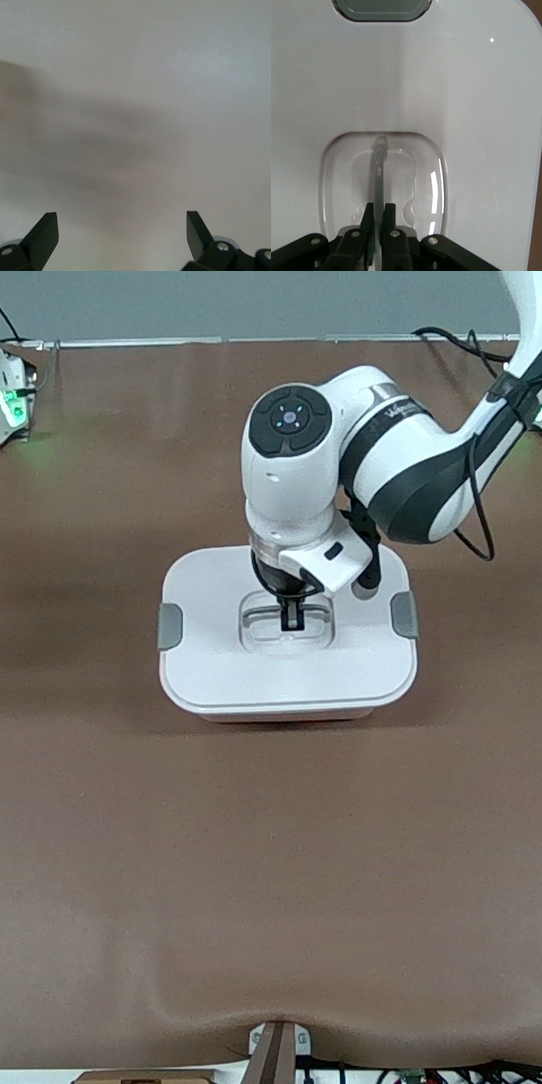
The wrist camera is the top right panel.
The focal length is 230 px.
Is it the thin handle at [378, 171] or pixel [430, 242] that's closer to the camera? pixel [430, 242]
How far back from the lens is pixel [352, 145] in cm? 16.8 cm
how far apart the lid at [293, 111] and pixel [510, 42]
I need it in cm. 15.9 cm
